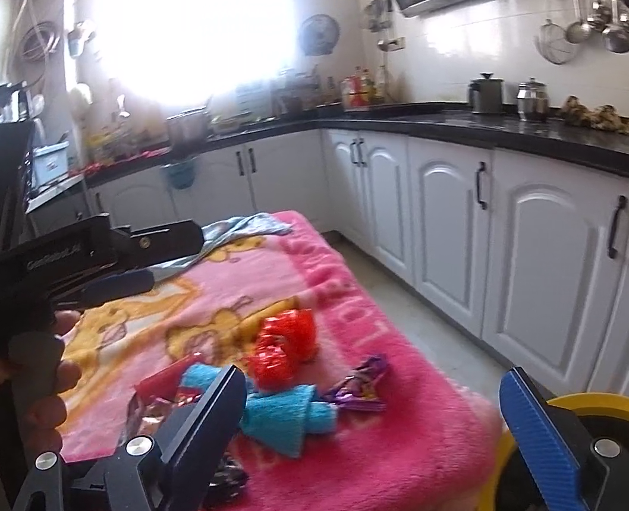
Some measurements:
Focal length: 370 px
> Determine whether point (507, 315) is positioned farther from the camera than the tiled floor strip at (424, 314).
no
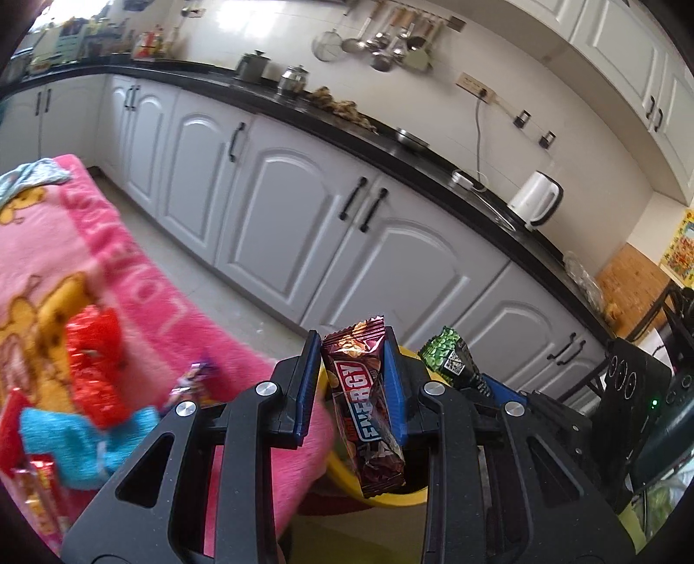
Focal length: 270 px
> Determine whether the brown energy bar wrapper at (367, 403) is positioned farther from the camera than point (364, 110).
no
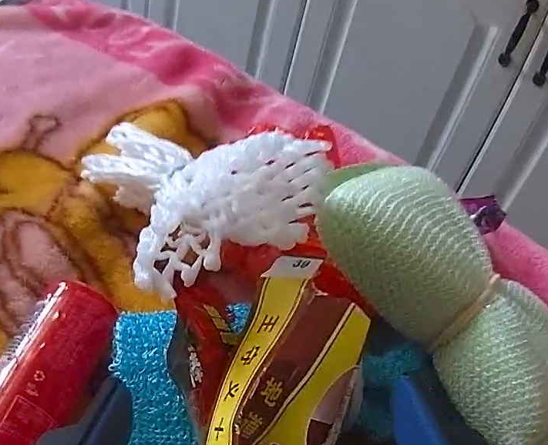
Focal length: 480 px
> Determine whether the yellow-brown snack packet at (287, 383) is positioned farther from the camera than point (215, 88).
no
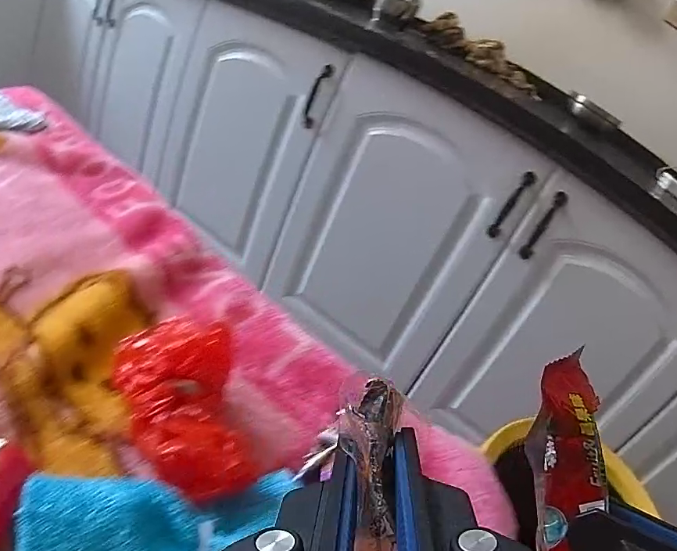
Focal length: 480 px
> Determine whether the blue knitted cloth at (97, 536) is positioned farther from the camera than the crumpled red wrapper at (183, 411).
no
